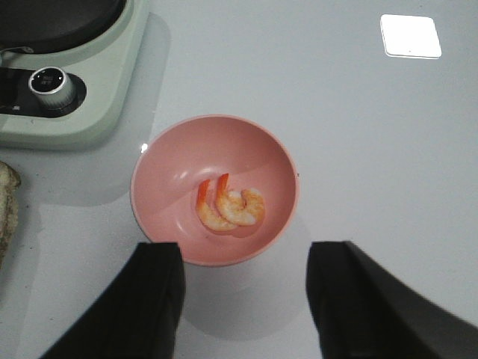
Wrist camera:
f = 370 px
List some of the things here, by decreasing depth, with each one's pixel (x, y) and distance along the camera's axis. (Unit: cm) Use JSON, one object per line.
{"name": "white square", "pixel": [403, 36], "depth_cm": 46.3}
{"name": "pink bowl", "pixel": [166, 177], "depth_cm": 33.7}
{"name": "cooked shrimp", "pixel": [206, 215], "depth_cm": 33.5}
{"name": "cooked shrimp", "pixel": [246, 208], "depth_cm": 33.2}
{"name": "light green electric stove", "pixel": [73, 98], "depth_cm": 33.2}

